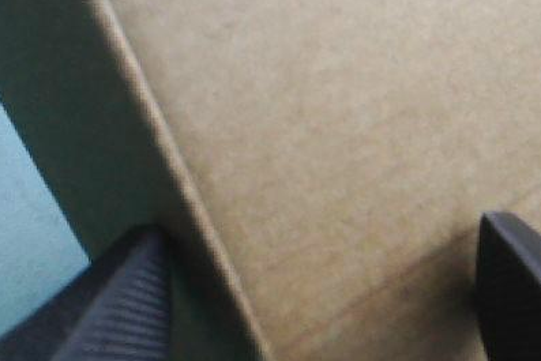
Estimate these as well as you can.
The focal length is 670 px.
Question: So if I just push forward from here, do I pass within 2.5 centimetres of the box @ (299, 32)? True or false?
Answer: false

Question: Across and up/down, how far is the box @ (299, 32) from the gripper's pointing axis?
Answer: 0.4 centimetres left; 4.1 centimetres up

